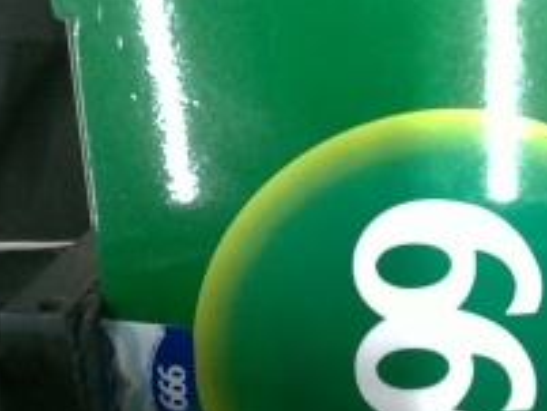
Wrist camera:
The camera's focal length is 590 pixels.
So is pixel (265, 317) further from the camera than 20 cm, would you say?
no
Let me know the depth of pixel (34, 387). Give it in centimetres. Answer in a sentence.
By my estimate, pixel (34, 387) is 7.1 cm from the camera.
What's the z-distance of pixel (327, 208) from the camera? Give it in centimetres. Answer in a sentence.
The camera sees pixel (327, 208) at a depth of 6.5 cm.
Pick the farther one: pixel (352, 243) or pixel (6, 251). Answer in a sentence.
Of the pair pixel (352, 243) and pixel (6, 251), the one farther out is pixel (6, 251).
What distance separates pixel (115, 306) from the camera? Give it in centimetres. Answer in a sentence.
The camera is separated from pixel (115, 306) by 7.4 cm.
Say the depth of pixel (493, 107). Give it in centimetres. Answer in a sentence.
The range from the camera to pixel (493, 107) is 6.0 cm.
